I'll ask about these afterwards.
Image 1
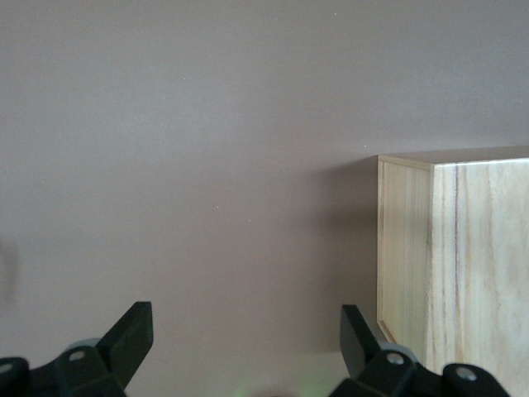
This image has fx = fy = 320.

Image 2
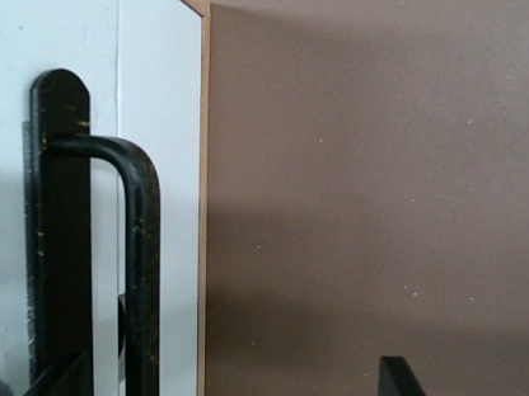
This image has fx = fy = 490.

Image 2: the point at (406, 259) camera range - 294 mm
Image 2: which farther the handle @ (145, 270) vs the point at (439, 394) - the point at (439, 394)
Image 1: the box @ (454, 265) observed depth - 416 mm
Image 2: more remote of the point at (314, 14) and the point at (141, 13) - the point at (314, 14)
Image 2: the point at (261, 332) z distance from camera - 320 mm
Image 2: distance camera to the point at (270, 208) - 311 mm
